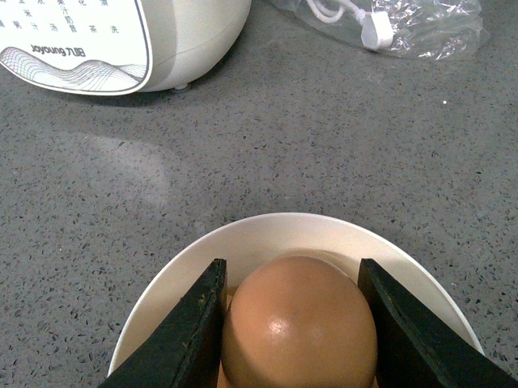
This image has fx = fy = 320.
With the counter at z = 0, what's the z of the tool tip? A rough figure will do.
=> roughly 65 millimeters
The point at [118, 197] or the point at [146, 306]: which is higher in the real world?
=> the point at [146, 306]
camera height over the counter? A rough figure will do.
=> roughly 157 millimeters
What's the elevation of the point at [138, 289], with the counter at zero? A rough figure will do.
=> roughly 0 millimeters
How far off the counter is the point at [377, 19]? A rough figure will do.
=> roughly 29 millimeters
